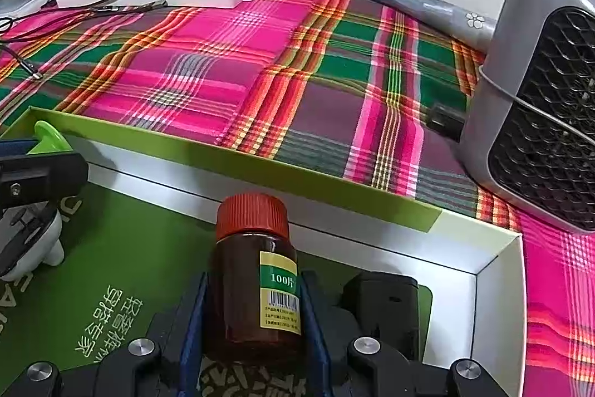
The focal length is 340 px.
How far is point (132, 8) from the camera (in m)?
0.32
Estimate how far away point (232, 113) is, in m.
0.19
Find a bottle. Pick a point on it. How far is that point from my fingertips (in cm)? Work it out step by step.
Where the fingertips would meet: pixel (252, 290), depth ≈ 12.9 cm
Bottle: pixel (252, 305), depth ≈ 9.2 cm
Forward = object depth - fingertip depth = 9.2 - 12.9 = -3.7 cm
Right of the fingertips ≈ 0.0 cm
Down from the fingertips ≈ -0.6 cm
Distance = √(forward² + right² + down²) = √((-3.7)² + 0.0² + (-0.6)²) = 3.7 cm
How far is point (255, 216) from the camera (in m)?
0.11
